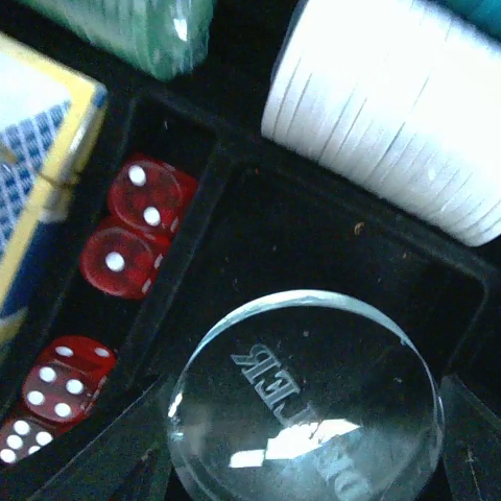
Q: Please report the distance between the lens and the red die at (150, 193).
A: 93 millimeters
Q: will need to grip the red die at (150, 193), how wide is it
A: 17 millimeters
